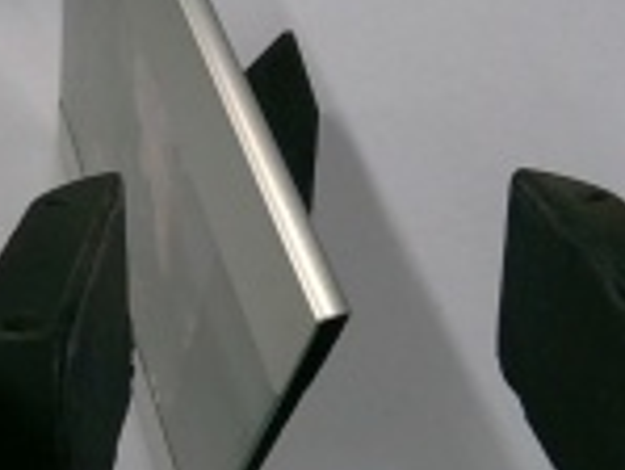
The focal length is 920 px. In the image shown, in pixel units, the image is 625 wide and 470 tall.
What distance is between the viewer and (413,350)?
0.979 feet

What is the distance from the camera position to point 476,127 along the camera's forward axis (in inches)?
13.36

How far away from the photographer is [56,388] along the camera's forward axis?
0.069 m

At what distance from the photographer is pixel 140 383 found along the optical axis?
28.8 cm

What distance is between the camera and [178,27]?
17.6 centimetres

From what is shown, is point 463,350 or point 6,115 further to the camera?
point 6,115

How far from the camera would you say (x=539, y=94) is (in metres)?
0.347

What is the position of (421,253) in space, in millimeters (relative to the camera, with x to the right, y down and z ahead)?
(36, 6, 314)

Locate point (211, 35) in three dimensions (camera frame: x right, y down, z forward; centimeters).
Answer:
(-1.9, -3.7, 16.8)

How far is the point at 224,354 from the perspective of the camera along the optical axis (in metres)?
0.186

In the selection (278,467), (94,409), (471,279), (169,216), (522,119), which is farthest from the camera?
(522,119)

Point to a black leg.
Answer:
[283,107]

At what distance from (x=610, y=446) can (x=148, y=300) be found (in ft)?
0.576

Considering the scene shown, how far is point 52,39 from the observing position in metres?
0.354

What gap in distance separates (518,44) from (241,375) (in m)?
0.226

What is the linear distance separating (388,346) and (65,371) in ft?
0.768

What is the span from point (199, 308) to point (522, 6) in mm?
227

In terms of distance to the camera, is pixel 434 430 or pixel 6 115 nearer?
pixel 434 430
